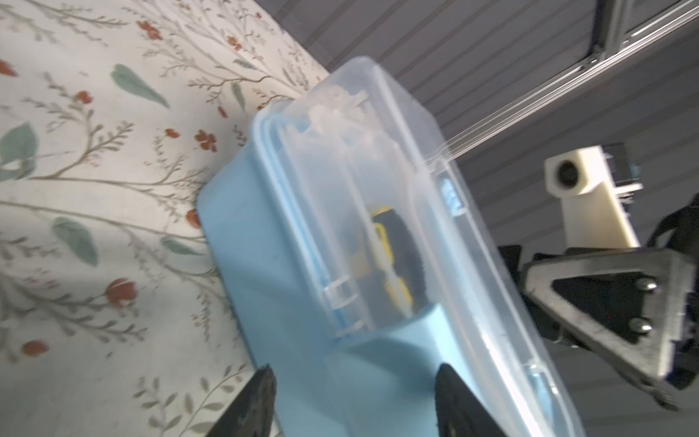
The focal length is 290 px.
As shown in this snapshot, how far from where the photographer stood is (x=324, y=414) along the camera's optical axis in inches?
5.49

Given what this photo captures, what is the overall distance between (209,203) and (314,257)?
74mm

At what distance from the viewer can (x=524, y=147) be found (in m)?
0.695

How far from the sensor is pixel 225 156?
21.2 cm

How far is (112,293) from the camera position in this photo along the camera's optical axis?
0.126 metres

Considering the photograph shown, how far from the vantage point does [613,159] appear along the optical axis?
0.206m

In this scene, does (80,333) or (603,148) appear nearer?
(80,333)

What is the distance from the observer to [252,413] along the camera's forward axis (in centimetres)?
7.5

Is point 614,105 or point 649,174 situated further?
point 614,105

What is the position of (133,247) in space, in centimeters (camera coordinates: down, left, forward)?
(1.3, 10.4, 13.9)

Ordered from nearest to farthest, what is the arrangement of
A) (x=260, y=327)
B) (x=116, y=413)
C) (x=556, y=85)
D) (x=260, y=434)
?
(x=260, y=434), (x=116, y=413), (x=260, y=327), (x=556, y=85)

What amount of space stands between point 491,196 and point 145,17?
0.727 m

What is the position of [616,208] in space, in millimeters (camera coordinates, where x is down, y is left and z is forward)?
(-7, -189, 200)

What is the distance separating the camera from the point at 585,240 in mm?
221

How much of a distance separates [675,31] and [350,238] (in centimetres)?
86.5

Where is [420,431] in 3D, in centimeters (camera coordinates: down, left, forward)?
(7.2, -2.6, 10.4)

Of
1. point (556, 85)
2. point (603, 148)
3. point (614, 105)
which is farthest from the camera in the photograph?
point (556, 85)

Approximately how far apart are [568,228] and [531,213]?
494mm

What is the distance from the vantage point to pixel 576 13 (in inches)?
20.82

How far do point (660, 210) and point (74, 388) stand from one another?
2.691 feet

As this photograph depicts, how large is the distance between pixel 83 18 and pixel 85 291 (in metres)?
0.150

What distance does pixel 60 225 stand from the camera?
0.122 metres
